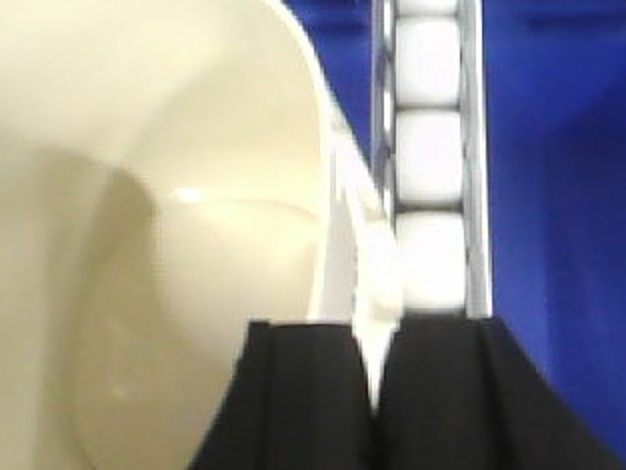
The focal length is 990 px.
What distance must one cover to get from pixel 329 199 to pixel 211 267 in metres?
0.123

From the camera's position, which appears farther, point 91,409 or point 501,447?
point 91,409

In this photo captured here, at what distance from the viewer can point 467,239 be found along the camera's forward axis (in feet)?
1.042

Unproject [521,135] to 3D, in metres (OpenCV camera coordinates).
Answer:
(0.176, -0.084, 0.837)

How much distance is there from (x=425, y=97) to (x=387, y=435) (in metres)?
0.246

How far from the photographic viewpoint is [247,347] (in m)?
0.110

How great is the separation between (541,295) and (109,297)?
547mm

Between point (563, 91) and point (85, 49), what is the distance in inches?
22.58

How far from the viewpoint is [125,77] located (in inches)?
11.05

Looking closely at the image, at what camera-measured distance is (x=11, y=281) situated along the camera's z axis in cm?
30.5

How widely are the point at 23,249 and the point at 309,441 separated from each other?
9.02 inches

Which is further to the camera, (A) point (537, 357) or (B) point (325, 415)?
(A) point (537, 357)

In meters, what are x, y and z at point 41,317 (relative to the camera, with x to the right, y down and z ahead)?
(-0.082, 0.024, 0.314)

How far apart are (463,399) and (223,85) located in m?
0.192

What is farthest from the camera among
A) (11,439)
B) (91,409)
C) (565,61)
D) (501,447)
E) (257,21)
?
(565,61)

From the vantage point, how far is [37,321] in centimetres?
31.2

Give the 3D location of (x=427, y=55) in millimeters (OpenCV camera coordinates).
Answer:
(39, -61, 333)

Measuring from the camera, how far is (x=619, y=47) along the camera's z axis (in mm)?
718

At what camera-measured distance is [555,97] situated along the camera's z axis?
30.96 inches

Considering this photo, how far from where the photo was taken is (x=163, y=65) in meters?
0.275

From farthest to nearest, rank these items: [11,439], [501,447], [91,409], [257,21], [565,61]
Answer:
[565,61]
[91,409]
[11,439]
[257,21]
[501,447]

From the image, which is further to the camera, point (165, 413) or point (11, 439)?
point (165, 413)

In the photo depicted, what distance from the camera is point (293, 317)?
351 millimetres
